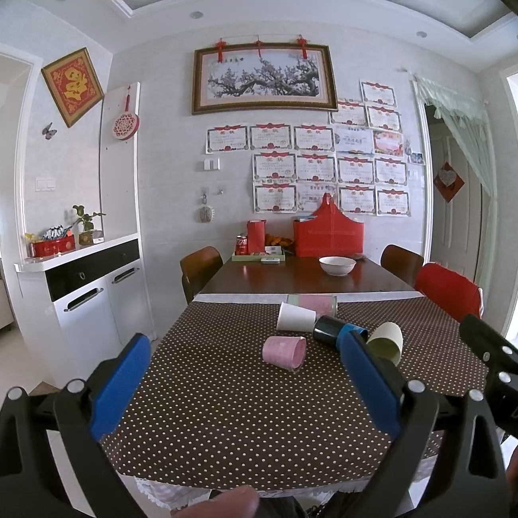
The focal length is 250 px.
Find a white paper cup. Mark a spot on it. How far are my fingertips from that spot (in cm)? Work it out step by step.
Where the fingertips would meet: pixel (243, 330), depth ≈ 13.1 cm
White paper cup: pixel (292, 317), depth ≈ 56.8 cm
Forward = object depth - fingertip depth = 56.8 - 13.1 = 43.7 cm
Right of the fingertips ≈ 11.4 cm
Down from the fingertips ≈ 8.7 cm
Straight-line distance = sqrt(forward^2 + right^2 + down^2) = sqrt(43.7^2 + 11.4^2 + 8.7^2) = 46.0 cm
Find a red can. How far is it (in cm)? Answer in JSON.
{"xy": [241, 242], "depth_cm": 143.1}
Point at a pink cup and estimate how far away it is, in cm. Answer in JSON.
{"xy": [283, 351], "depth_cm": 42.9}
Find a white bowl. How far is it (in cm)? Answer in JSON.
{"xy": [338, 267], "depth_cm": 98.8}
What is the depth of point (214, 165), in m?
1.51
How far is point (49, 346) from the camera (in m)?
0.94
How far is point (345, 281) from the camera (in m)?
0.94
